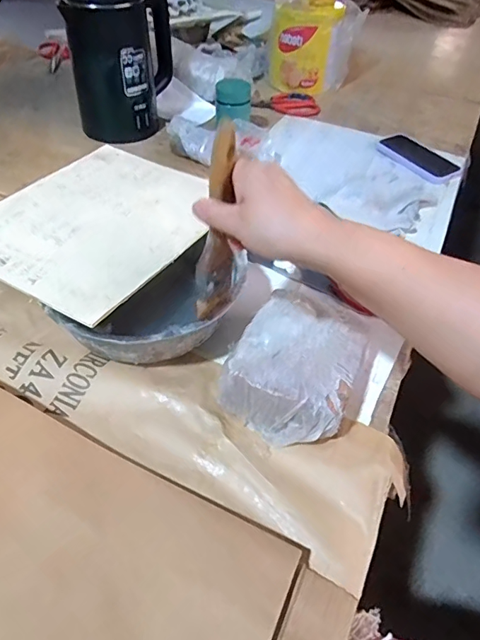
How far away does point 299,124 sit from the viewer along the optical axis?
93.5 centimetres

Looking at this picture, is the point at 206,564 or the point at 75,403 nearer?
the point at 206,564

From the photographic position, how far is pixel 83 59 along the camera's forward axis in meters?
0.779

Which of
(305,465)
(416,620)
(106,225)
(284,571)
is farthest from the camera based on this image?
(416,620)

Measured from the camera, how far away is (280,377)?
408 millimetres

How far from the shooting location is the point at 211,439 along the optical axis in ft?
1.394

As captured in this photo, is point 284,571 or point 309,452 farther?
point 309,452

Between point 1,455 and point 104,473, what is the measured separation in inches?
3.50

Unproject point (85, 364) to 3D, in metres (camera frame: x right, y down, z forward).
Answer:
(-0.161, 0.046, 0.469)

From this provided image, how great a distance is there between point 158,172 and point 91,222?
0.458ft

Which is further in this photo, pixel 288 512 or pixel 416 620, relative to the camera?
pixel 416 620

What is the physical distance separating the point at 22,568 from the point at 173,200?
41.1 cm

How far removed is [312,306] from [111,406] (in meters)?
0.232

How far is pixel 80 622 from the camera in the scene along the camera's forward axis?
30.9cm

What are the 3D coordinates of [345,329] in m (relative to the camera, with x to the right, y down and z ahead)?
(0.107, 0.009, 0.462)

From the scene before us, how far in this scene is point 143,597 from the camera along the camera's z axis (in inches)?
12.67

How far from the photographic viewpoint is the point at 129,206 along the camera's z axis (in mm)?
551

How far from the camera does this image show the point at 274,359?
1.387ft

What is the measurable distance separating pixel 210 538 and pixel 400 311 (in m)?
0.222

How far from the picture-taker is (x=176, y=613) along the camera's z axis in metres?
0.315

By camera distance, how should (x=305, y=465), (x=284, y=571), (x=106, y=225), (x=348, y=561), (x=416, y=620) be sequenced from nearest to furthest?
(x=284, y=571) < (x=348, y=561) < (x=305, y=465) < (x=106, y=225) < (x=416, y=620)

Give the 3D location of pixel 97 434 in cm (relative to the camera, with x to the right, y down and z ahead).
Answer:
(-13.6, 10.9, 42.8)

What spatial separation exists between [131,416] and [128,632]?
0.587 ft
